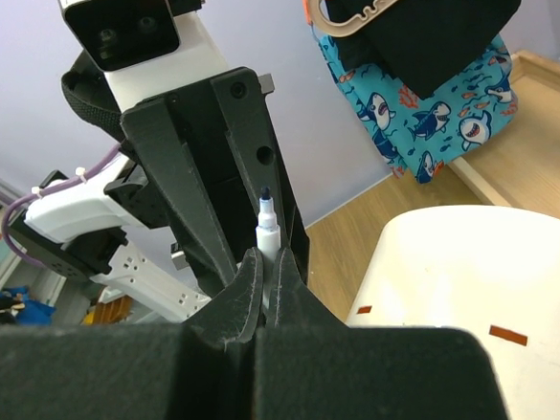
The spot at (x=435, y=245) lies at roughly 31.5 centimetres from the camera.
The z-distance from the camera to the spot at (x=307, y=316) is 8.3 centimetres.
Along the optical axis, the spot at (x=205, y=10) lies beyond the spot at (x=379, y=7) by 17.3 centimetres.
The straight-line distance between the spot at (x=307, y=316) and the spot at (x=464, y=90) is 59.7 centimetres.
